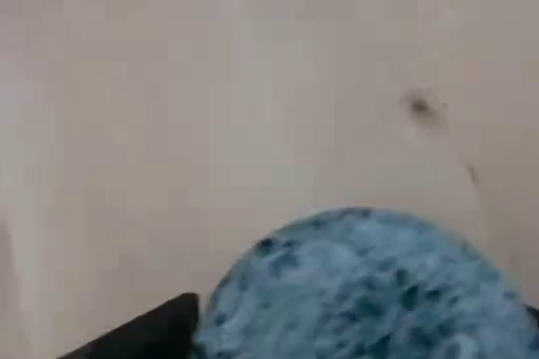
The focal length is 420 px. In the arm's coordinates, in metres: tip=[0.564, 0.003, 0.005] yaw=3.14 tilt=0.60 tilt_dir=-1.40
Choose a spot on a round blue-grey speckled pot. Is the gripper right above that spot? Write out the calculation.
Round blue-grey speckled pot: pixel (371, 338)
Going straight down, the gripper lands at: (335, 307)
Error right in the picture ≈ 0.007 m
Error up in the picture ≈ -0.008 m
Picture right, in the arm's axes = (cos(yaw), sin(yaw)) = (cos(3.14), sin(3.14)) = (-1.000, 0.002)
Picture up, in the arm's axes = (-sin(yaw), cos(yaw)) = (-0.002, -1.000)
Move = error right · picture right + error up · picture up = 0.007 · (-1.000, 0.002) + (-0.008) · (-0.002, -1.000) = (-0.007, 0.008) m
Goal = tip + move = (0.564, 0.003) + (-0.007, 0.008) = (0.557, 0.011) m
Length of the move = √((-0.007)² + 0.008²) = 0.011 m
Lined up (within 0.02 m)? 0.011 < 0.02, so yes
